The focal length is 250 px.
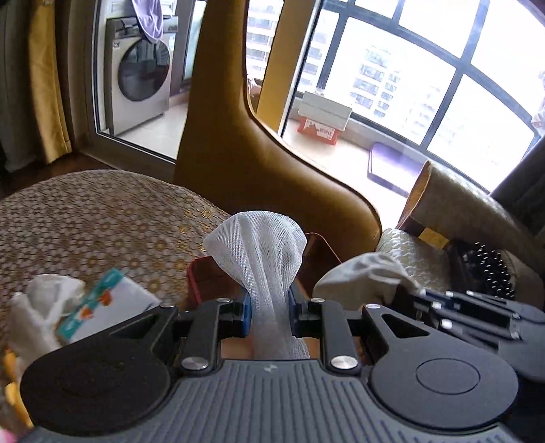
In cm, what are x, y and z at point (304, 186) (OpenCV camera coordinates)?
(8.4, -9.7, 61.3)

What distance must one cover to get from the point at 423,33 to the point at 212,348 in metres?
2.416

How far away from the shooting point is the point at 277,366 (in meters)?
0.060

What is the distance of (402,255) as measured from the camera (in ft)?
1.719

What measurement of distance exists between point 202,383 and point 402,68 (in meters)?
2.390

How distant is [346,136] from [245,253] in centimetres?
223.3

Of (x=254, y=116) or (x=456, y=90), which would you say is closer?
(x=254, y=116)

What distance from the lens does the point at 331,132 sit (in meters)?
1.954

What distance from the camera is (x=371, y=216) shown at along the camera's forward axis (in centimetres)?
63.2

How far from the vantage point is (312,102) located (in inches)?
72.62

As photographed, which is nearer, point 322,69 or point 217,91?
point 217,91

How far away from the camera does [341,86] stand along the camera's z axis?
1.957 m

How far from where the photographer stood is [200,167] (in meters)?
0.679

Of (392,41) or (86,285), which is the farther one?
(392,41)

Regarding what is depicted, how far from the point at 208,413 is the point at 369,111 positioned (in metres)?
2.429

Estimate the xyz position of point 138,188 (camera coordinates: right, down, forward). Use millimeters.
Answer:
(-234, -69, 411)

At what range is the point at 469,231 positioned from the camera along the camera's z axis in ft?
1.709

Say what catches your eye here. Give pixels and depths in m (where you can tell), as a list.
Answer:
- round patterned tabletop (95, 211): 0.350 m
- white mesh cloth (259, 249)
- red open-topped box (201, 273): 0.283 m
